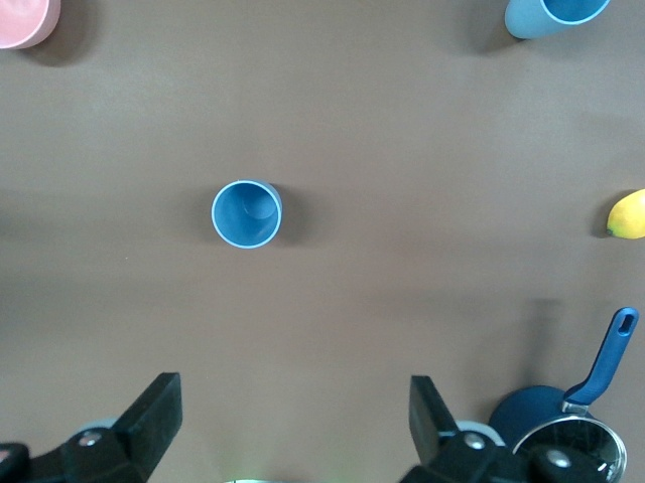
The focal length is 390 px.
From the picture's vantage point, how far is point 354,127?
52.1 cm

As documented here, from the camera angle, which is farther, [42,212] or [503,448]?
[42,212]

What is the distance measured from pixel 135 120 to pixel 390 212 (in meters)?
0.37

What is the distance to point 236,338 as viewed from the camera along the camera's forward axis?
23.52 inches

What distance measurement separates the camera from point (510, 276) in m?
0.58

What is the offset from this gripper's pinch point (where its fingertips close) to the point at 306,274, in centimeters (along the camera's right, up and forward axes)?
(-1.6, 1.4, 40.9)

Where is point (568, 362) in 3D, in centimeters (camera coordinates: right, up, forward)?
(38.9, -19.1, 61.6)

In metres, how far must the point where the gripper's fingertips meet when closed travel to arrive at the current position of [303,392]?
0.49

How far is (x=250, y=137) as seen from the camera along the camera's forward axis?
523 mm

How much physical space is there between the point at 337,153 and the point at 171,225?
0.25 metres

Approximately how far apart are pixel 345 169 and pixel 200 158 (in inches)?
7.79

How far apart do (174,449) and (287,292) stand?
34.3 cm

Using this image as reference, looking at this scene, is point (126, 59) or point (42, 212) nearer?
point (126, 59)

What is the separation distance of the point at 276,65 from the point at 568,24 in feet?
1.08

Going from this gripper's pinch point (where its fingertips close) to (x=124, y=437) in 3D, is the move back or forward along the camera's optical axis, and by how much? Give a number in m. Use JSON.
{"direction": "back", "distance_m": 0.051}

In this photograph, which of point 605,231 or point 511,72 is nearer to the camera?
point 511,72

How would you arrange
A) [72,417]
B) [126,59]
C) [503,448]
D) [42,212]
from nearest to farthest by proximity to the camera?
[503,448], [126,59], [42,212], [72,417]

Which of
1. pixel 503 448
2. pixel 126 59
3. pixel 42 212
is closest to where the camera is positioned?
pixel 503 448

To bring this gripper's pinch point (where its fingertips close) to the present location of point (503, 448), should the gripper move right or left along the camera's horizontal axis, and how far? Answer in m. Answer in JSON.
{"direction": "right", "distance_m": 0.059}

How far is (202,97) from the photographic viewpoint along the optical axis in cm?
50.9

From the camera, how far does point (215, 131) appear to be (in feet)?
1.71

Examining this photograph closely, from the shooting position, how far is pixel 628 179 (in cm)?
54.3

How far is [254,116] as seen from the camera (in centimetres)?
51.6

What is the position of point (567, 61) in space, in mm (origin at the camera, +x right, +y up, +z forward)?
(317, 237, 504)

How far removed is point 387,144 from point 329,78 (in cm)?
11.5

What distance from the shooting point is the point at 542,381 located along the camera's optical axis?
62.4 centimetres

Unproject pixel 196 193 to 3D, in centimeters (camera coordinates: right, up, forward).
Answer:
(-17.9, 6.9, 54.1)
